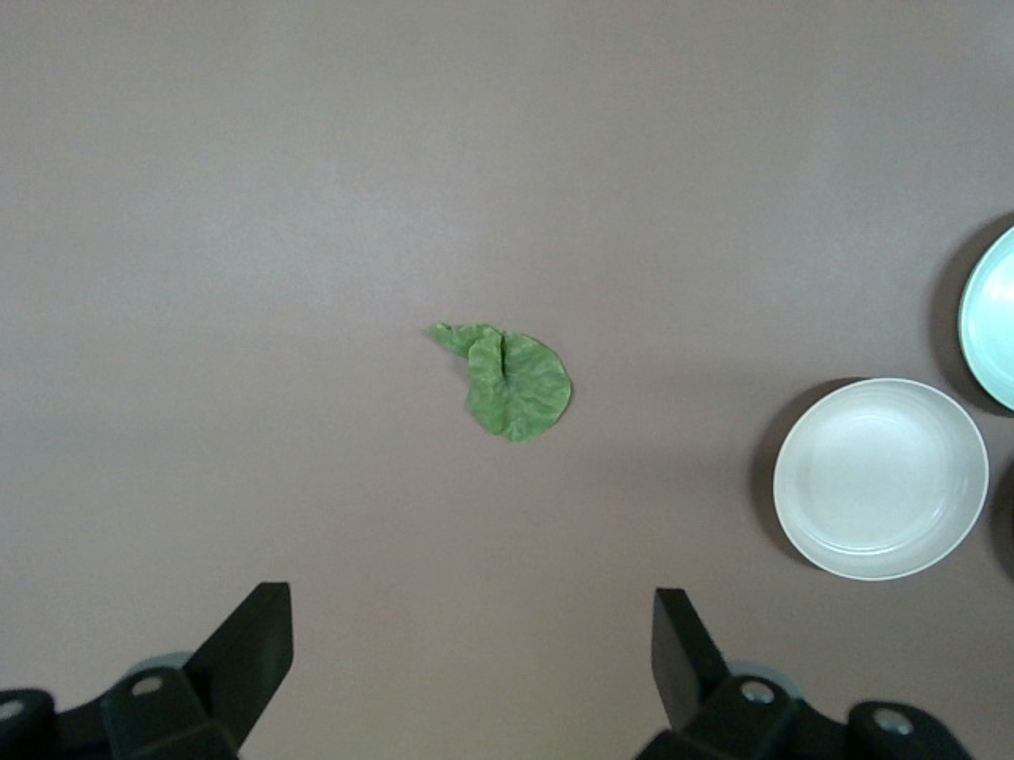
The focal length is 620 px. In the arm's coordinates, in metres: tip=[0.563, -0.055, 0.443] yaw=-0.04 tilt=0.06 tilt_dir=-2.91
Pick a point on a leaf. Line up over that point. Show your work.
Leaf: at (518, 395)
Going straight down, the gripper lands at: (526, 404)
Error right in the picture ≈ -0.007 m
Error up in the picture ≈ 0.009 m
Picture right, in the arm's axes = (cos(yaw), sin(yaw)) = (cos(-0.04), sin(-0.04)) = (0.999, -0.040)
Picture up, in the arm's axes = (-sin(yaw), cos(yaw)) = (0.040, 0.999)
Move = error right × picture right + error up × picture up = -0.007 × (0.999, -0.040) + 0.009 × (0.040, 0.999) = (-0.007, 0.009) m
New position = tip + move = (0.563, -0.055) + (-0.007, 0.009) = (0.556, -0.046) m
Distance to move = √((-0.007)² + 0.009²) = 0.011 m
Lined up before moving (within 0.02 m)? 0.011 < 0.02, so yes
